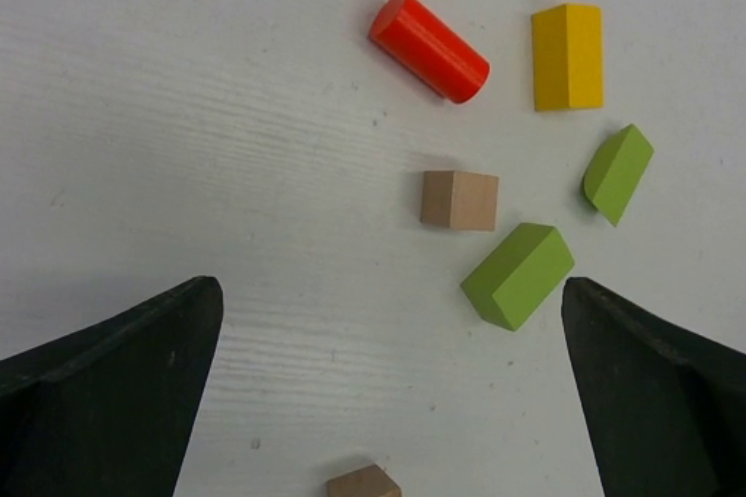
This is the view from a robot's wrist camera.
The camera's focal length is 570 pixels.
In image terms, which way, left or right, should the gripper shift to go from the yellow block seen at (564, 29) over to the red-orange cylinder seen at (405, 28)? left
Which way, right or left in the camera view, would the lime green block seen at (529, 263) need to slide to close the horizontal gap with the red-orange cylinder seen at (405, 28)? left
Suppose the lime green block seen at (529, 263) gets flicked horizontally so it crosses the whole picture before leaving. Does it go left or right? left
If something struck the yellow block seen at (564, 29) on its right as seen in the photo, would the yellow block seen at (564, 29) move toward the edge or the middle of the frame? the middle
